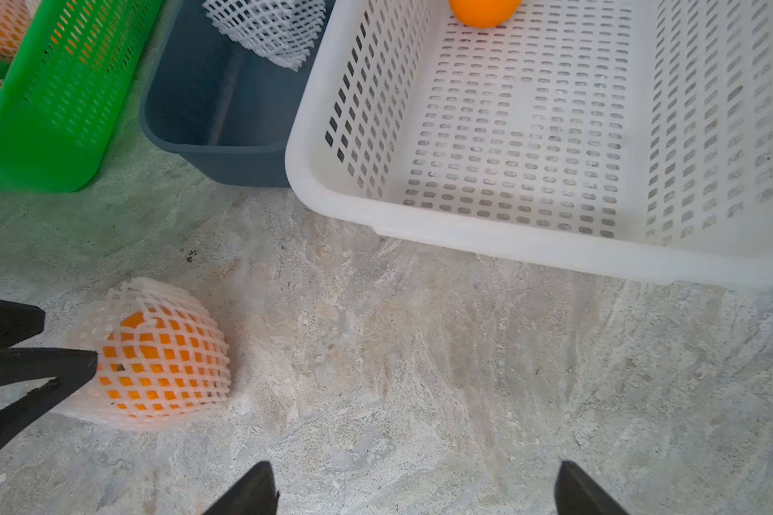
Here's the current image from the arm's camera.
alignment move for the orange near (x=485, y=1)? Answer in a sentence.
To line the gripper up with the orange near (x=485, y=1), it should move 63 millimetres to the right and 169 millimetres up.
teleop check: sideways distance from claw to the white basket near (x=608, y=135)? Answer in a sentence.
The off-center distance of the white basket near (x=608, y=135) from the gripper centerline is 165 millimetres to the right.
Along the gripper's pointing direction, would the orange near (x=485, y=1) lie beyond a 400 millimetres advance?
Nope.
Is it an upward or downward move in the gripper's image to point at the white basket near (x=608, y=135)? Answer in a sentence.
To aim directly at the white basket near (x=608, y=135), the end effector must shift, in its own camera frame, up.
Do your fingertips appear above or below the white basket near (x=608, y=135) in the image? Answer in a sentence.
In the image, the fingertips are below the white basket near (x=608, y=135).
